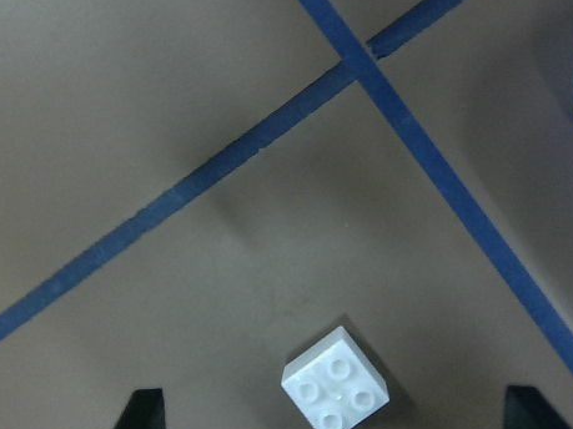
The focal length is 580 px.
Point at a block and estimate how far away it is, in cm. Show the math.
Pixel: (336, 383)
Edge pixels: (307, 349), (362, 422)
Span in pixels = √((362 − 307)² + (422 − 349)²) = 91 px
True span ≈ 3.6 cm
Depth = focal length × true span / span in pixels = 580 × 3.6 / 91 = 22.9 cm
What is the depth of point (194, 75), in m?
0.238
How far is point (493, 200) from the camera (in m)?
0.234
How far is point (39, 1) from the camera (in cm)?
23.9
